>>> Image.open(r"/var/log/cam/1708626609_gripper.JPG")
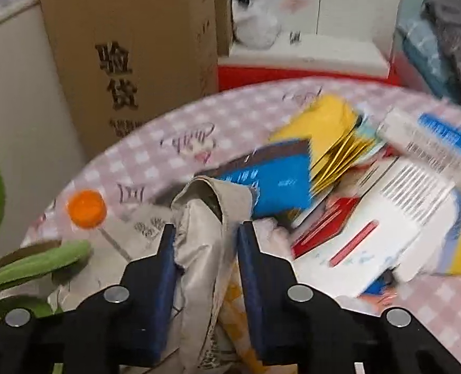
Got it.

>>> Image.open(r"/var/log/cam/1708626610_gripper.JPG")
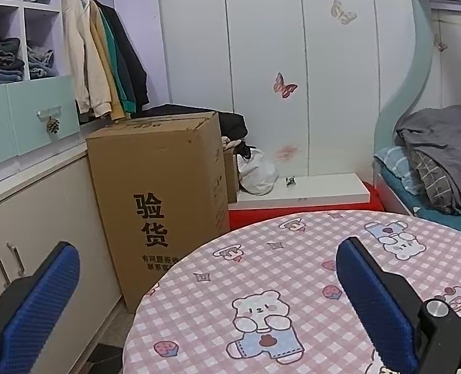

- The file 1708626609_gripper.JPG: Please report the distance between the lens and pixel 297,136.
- 217 mm.
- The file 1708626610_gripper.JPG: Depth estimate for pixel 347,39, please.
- 1492 mm.
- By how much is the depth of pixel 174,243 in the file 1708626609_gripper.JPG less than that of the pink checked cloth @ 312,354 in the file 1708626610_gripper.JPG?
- 216 mm.
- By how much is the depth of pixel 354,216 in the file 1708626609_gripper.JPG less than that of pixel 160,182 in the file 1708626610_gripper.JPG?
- 928 mm.
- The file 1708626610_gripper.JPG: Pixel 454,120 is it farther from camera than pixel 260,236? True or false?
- True.
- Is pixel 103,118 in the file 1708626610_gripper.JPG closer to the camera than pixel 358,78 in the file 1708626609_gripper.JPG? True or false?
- False.
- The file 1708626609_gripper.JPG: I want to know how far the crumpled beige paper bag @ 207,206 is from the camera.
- 128 mm.
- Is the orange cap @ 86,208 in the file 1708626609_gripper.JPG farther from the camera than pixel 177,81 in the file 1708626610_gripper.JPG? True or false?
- False.
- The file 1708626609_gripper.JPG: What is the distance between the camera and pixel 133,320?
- 75 mm.
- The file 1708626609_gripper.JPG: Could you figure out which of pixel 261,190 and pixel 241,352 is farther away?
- Pixel 261,190.
